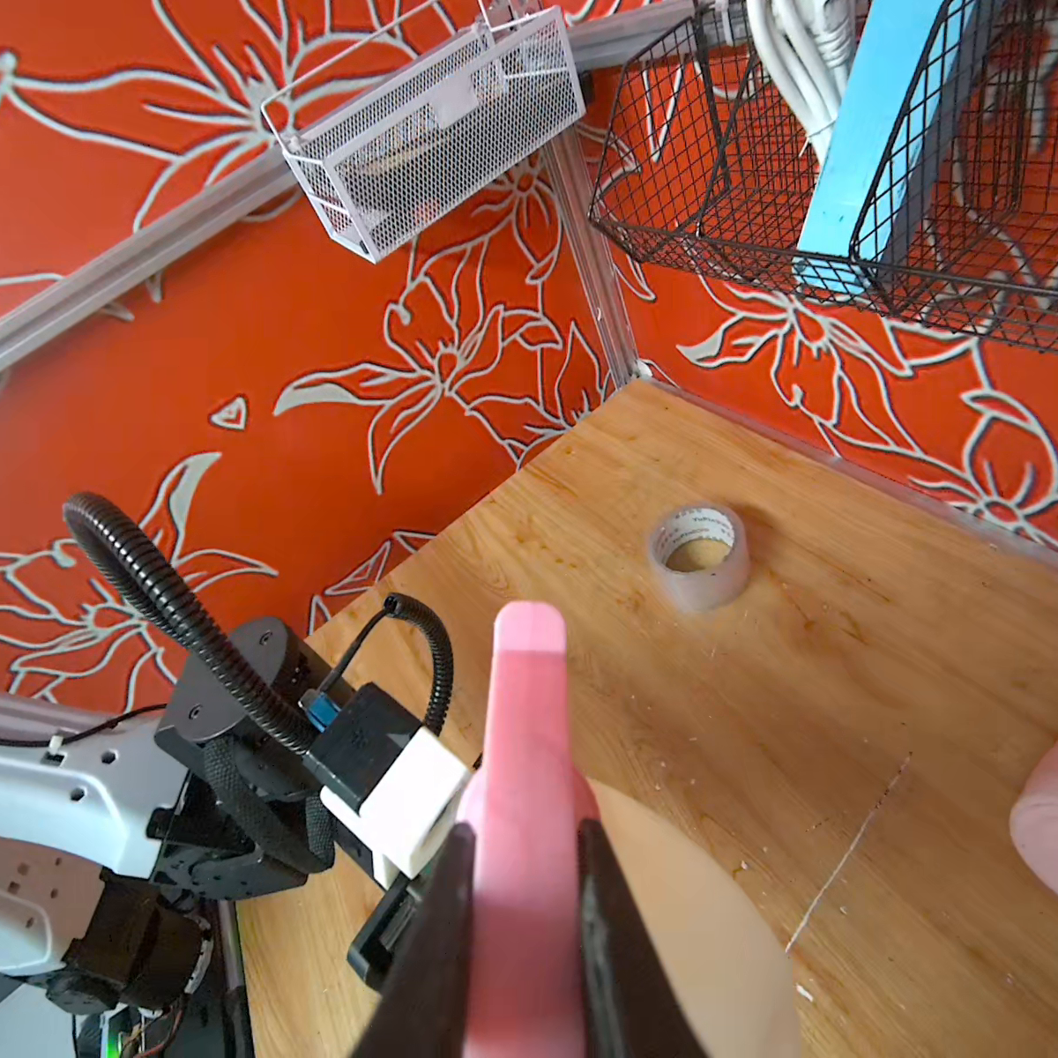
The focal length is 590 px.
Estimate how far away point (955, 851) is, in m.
0.38
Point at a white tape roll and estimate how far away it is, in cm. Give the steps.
Position in the image: (701, 589)
Edges: (688, 506), (711, 608)
Span in pixels = sqrt((711 - 688)**2 + (608 - 506)**2) = 105 px
Physical span ~ 10.2 cm
Distance = focal length * physical span / span in pixels = 590 * 10.2 / 105 = 57.3 cm
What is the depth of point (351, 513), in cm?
79.3
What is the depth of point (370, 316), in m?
0.70
